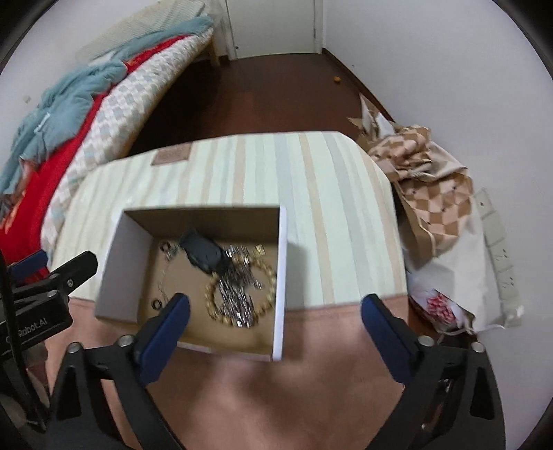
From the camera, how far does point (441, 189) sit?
0.491 meters

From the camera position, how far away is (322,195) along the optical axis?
262 mm

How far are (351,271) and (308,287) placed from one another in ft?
0.167

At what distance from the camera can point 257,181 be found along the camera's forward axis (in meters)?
0.278

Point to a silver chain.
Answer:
[235, 298]

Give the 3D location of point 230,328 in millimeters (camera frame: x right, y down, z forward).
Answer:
(-46, 96, 202)

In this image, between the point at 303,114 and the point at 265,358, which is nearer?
the point at 265,358

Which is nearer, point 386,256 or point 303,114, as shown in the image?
point 386,256

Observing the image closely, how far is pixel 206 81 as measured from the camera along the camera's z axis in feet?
4.496

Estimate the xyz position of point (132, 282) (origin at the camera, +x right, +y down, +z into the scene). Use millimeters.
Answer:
(-167, 55, 205)

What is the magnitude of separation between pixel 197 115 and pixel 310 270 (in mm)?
1301

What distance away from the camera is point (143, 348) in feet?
0.206

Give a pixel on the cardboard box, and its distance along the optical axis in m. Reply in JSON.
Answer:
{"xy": [114, 249], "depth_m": 0.177}

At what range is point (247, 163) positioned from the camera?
0.293 metres

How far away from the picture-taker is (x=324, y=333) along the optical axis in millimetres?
195

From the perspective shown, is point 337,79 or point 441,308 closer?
point 441,308

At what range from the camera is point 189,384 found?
0.175 metres

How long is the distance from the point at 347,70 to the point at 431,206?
1395 millimetres

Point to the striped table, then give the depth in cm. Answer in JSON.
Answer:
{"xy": [332, 215], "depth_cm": 24.9}

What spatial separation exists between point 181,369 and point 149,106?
0.755 m

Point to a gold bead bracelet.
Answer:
[271, 294]
